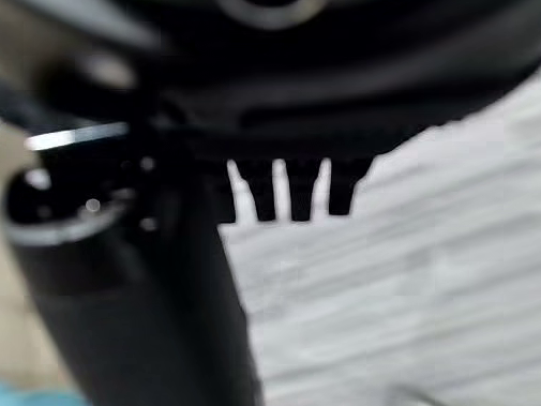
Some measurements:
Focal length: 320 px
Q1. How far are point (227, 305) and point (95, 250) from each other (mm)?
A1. 32 mm

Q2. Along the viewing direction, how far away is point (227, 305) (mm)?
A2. 77 mm

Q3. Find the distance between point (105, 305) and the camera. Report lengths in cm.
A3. 6.1 cm

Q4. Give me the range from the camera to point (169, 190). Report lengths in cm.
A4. 6.4 cm

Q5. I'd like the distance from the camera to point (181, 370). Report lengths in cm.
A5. 7.0 cm

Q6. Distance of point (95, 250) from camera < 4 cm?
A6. No

